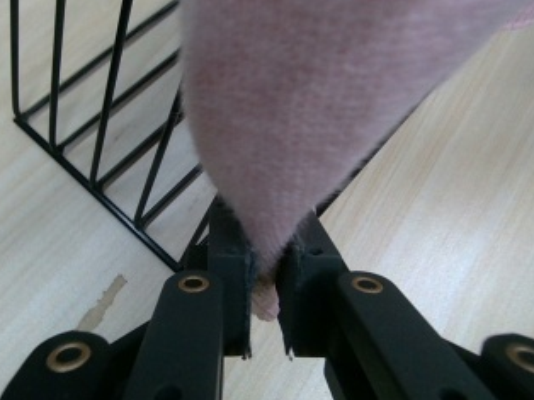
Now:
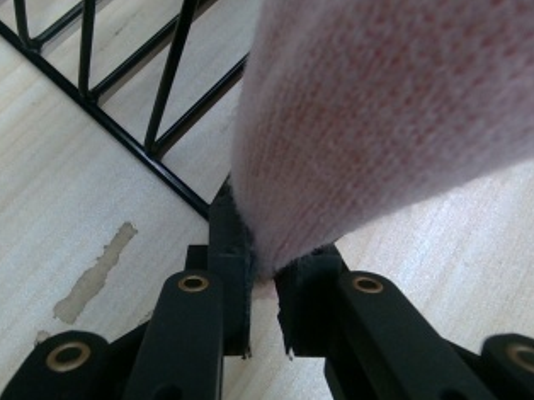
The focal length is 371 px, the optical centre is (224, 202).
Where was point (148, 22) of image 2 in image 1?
[139, 131]
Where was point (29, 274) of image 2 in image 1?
[49, 312]
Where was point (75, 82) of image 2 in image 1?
[87, 172]
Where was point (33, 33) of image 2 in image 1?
[58, 138]
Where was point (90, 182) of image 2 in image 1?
[95, 246]
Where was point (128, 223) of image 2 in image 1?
[120, 275]
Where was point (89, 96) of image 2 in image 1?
[96, 184]
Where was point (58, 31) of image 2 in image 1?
[75, 137]
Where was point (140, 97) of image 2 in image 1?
[132, 185]
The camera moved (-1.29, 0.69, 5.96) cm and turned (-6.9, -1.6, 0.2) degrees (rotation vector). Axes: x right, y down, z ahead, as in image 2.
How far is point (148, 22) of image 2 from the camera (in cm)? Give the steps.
In image 1: (139, 131)
Lens distortion: small
With the camera's turn undone = (139, 131) rotated by (6.9, 1.6, -0.2) degrees = (147, 84)
Parallax in y = 84 - 22 = 62 px
Pixels from centre = 84 - 202 = -118 px
Depth = (focal length * move down - pixels from centre * move ahead) / parallax = (371 * 0.69 - (-118) * 5.96) / 62 = (255.99 - (-703.28)) / 62 = 959.27 / 62 = 15.5 cm
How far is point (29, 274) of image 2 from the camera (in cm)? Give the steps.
In image 1: (49, 312)
Lens distortion: small
With the camera's turn undone = (49, 312) rotated by (6.9, 1.6, -0.2) degrees = (66, 264)
Parallax in x = 66 - 29 = 37 px
Pixels from centre = 66 - 224 = -158 px
Depth = (focal length * move right - pixels from centre * move ahead) / parallax = (371 * (-1.29) - (-158) * 5.96) / 37 = (-478.59 - (-941.68)) / 37 = 463.09 / 37 = 12.5 cm
